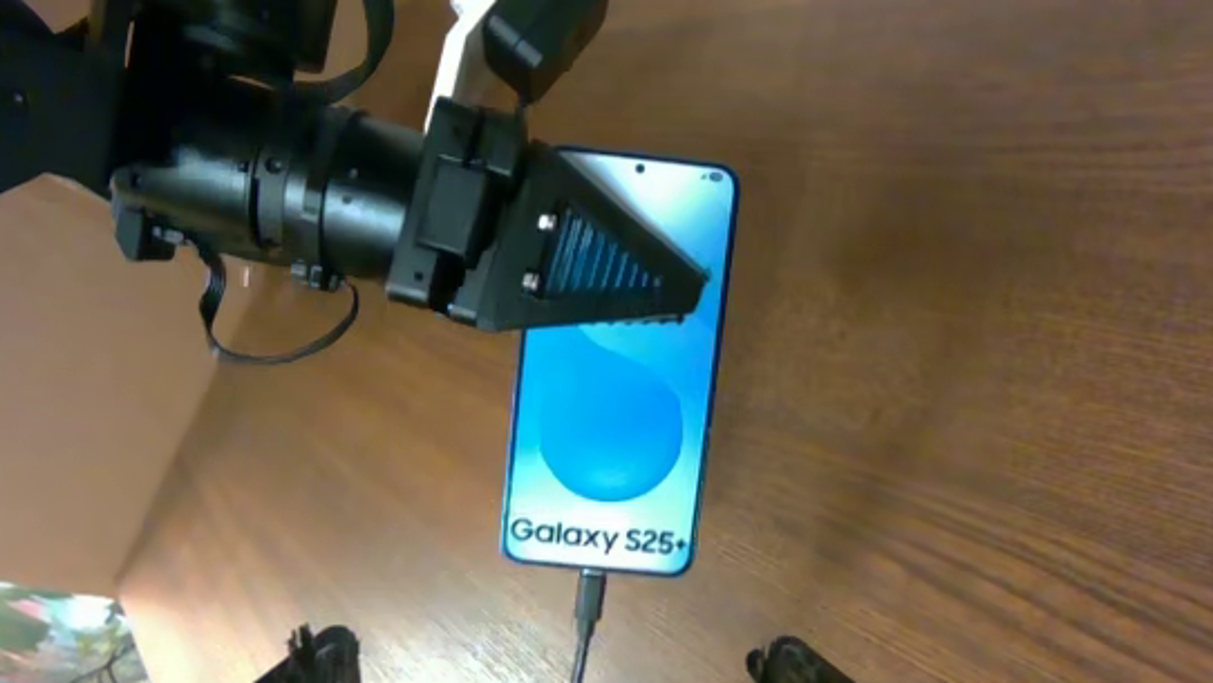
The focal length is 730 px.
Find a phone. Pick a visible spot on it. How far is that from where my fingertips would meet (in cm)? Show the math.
Where the fingertips would meet: at (565, 667), depth ≈ 9.5 cm
Phone: at (614, 388), depth ≈ 27.7 cm
Forward = object depth − fingertip depth = 27.7 − 9.5 = 18.2 cm
Right of the fingertips ≈ 1.8 cm
Down from the fingertips ≈ -3.9 cm
Total distance = √(forward² + right² + down²) = √(18.2² + 1.8² + (-3.9)²) = 18.7 cm
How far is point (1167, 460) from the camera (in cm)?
22.9
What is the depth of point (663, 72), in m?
0.469
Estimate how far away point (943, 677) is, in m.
0.249
